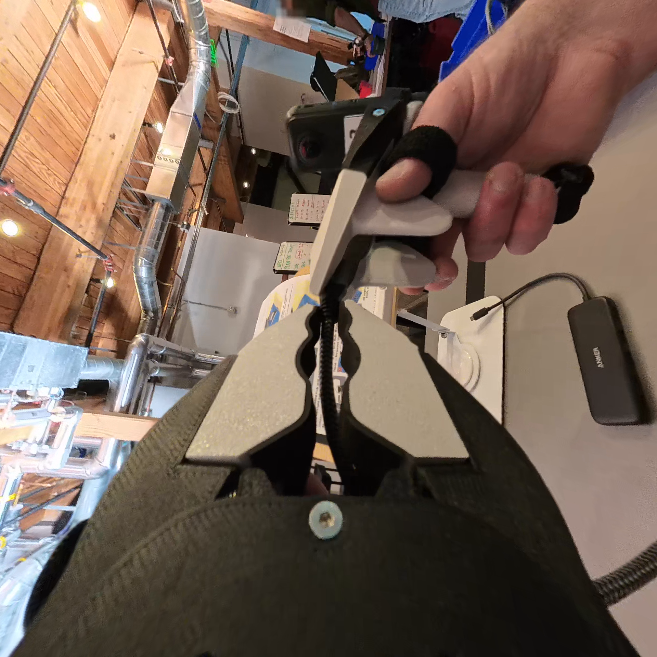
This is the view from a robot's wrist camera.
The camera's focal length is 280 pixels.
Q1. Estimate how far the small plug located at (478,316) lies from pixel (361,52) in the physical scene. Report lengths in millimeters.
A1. about 3560 millimetres

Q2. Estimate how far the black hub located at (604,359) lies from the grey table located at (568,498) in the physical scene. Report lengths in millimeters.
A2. about 145 millimetres

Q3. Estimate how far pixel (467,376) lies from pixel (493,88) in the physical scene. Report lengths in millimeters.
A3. about 390 millimetres

